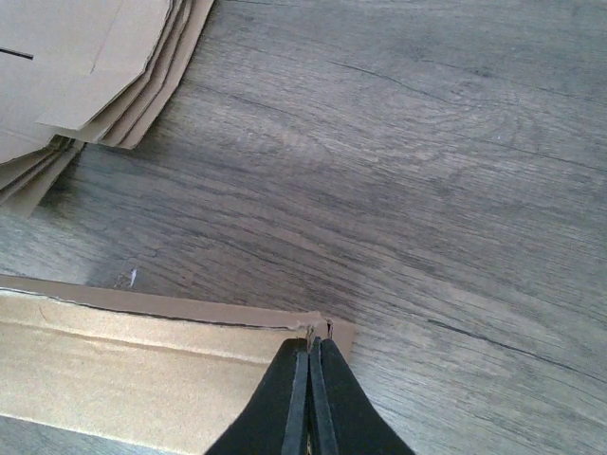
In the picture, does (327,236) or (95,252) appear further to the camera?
(95,252)

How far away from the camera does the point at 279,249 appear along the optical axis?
23.2cm

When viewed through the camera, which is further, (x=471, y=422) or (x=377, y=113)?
(x=377, y=113)

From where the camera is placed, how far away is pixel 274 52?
10.30 inches

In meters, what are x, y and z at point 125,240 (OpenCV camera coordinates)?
(-0.121, 0.009, 0.253)

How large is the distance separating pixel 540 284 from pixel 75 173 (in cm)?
31.5

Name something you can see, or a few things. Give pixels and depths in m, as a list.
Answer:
- box (122, 370): 0.134 m

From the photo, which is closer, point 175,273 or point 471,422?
point 471,422

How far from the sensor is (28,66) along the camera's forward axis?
0.289 m

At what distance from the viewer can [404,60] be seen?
0.796 ft

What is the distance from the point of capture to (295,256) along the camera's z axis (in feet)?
0.751

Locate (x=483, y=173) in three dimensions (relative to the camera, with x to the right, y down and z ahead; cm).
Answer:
(10.8, -3.2, 21.8)

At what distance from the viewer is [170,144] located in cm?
26.2

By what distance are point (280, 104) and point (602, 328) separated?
0.228m

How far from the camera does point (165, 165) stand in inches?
10.21

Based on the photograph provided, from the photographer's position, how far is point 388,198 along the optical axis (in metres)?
0.226

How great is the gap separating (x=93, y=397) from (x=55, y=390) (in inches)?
0.67

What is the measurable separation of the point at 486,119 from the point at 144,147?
0.754 feet
